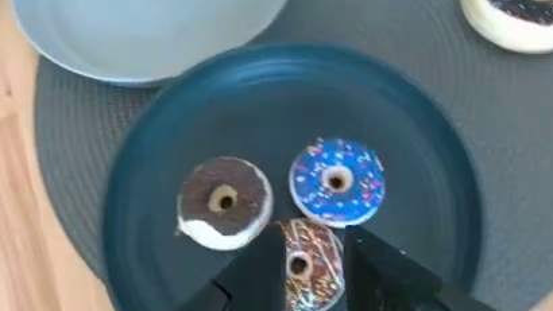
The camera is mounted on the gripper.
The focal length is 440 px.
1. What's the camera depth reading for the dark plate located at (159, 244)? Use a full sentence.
The camera's distance to the dark plate located at (159, 244) comes out to 233 millimetres.
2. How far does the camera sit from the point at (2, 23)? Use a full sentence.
The distance from the camera to the point at (2, 23) is 317 millimetres.
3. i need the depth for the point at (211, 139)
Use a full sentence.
Looking through the camera, the point at (211, 139) is about 254 millimetres away.
